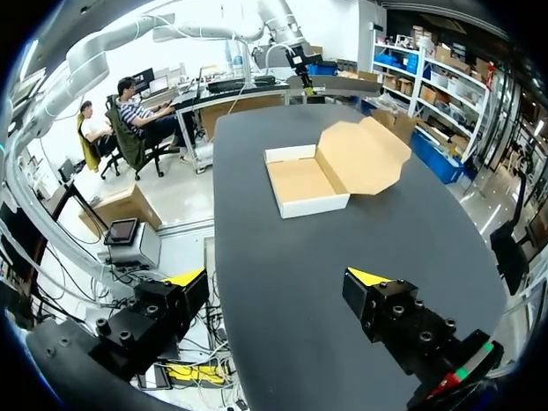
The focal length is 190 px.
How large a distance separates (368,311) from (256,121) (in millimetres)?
760

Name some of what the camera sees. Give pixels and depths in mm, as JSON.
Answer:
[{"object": "box", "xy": [307, 181], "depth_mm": 436}]

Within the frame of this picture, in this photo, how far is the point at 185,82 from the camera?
225.1 centimetres

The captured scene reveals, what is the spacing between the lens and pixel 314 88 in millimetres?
577

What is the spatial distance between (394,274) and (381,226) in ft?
0.352

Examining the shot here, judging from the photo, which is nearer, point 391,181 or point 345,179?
point 391,181

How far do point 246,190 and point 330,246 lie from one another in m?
0.225

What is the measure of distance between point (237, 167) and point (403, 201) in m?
0.441

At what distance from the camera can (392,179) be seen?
0.304m

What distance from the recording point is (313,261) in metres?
0.300

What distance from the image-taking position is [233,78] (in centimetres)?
126.8

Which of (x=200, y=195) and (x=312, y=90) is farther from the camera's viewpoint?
(x=200, y=195)

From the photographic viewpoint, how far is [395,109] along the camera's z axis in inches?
88.09

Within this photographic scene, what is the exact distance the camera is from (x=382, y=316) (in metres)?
0.059

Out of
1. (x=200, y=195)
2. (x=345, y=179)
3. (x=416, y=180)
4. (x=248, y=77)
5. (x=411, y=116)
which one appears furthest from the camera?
(x=411, y=116)

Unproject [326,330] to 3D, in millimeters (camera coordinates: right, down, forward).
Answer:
(76, 184, 220)

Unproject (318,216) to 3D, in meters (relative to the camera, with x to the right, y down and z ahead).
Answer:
(0.089, 0.021, 0.364)

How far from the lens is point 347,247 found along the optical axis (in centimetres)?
31.3
